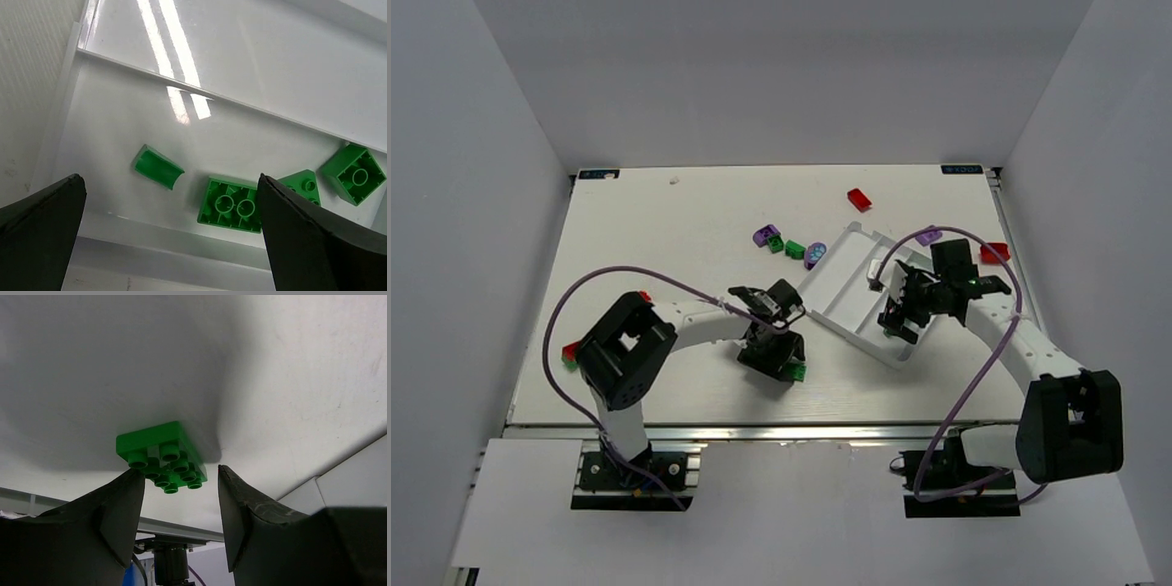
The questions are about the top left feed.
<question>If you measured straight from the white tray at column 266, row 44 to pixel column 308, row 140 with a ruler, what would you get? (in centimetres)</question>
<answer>7.9cm</answer>
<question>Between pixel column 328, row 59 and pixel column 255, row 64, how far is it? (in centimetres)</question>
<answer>5.8cm</answer>
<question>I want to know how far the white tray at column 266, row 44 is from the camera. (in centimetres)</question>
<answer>22.8cm</answer>
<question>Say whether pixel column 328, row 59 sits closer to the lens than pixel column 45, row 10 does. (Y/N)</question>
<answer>N</answer>
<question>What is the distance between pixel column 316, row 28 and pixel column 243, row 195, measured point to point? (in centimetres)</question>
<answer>13.2cm</answer>
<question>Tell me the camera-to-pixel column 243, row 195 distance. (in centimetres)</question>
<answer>22.2cm</answer>
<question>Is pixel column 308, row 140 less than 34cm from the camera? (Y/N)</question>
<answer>Y</answer>
